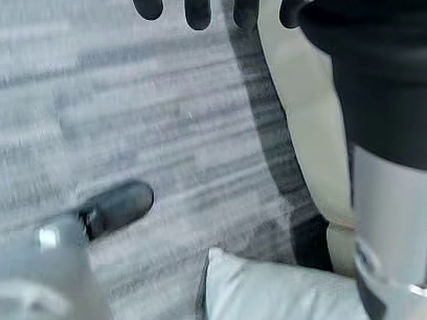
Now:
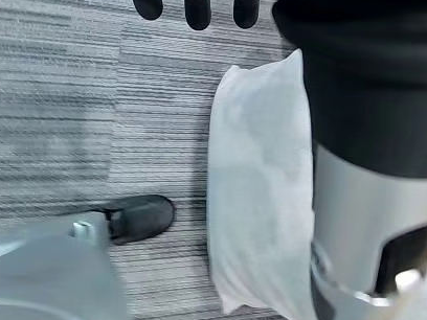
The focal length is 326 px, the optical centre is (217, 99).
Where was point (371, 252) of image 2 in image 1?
on the gripper
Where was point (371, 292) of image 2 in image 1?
on the gripper
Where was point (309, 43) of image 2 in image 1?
on the gripper
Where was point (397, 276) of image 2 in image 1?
on the gripper
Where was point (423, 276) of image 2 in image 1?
on the gripper
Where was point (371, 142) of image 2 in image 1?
on the gripper
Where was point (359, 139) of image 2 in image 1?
on the gripper
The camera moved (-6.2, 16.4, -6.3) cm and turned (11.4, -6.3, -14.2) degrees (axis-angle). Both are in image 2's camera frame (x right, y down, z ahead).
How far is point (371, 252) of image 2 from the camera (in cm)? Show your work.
Same point in image 1: it moves with the camera, so can't triangulate
Depth ≈ 7.0 cm
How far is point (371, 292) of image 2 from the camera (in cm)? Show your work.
Same point in image 1: it moves with the camera, so can't triangulate
Depth ≈ 7.3 cm
